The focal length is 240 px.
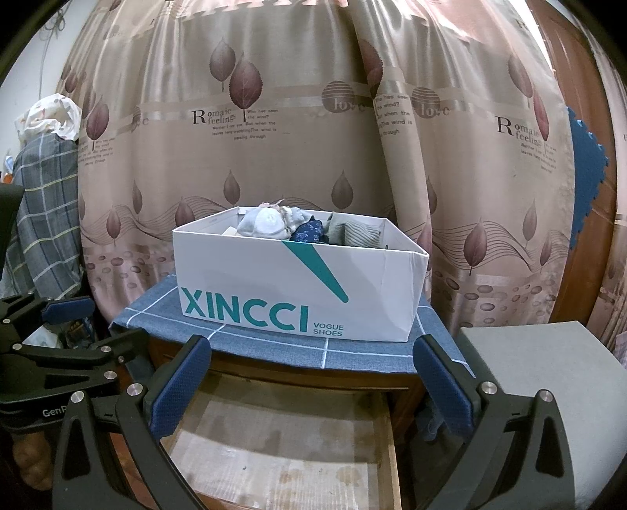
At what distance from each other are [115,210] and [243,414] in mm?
664

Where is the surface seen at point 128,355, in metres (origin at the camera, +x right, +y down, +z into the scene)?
(-0.242, 0.116, 0.234)

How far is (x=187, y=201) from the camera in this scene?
58.6 cm

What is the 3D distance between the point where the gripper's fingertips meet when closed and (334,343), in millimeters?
143

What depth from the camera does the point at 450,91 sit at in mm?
352

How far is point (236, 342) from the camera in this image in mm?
243

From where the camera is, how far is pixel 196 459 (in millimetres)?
263

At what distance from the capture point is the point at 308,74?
421mm

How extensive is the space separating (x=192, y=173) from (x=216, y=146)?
0.099 meters

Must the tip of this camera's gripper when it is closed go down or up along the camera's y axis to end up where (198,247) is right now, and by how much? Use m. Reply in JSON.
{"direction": "up", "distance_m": 0.058}

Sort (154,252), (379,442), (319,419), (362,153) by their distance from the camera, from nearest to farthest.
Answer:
(379,442) < (319,419) < (362,153) < (154,252)

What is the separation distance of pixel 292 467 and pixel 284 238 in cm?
35.0

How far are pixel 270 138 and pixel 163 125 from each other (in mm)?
310

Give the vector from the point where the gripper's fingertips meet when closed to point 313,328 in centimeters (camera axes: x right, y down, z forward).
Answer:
(0.0, 3.4, 14.0)

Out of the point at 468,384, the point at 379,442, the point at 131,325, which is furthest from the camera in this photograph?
the point at 379,442

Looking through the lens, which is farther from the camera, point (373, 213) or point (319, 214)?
point (373, 213)

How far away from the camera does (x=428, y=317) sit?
1.057 feet

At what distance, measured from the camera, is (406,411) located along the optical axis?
31.2 centimetres

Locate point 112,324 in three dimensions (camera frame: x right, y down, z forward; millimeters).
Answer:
(-277, 79, 243)

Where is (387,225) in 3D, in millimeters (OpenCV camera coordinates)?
(135, -75, 417)

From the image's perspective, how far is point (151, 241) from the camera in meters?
0.568

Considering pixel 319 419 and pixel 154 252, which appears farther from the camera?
pixel 154 252

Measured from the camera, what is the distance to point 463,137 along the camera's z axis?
38.0 cm

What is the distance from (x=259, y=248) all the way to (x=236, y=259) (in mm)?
31

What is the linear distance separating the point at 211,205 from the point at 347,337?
532mm

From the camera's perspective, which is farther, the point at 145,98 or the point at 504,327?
the point at 145,98

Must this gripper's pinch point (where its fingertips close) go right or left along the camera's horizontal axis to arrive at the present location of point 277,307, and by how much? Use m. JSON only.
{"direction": "left", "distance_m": 0.039}
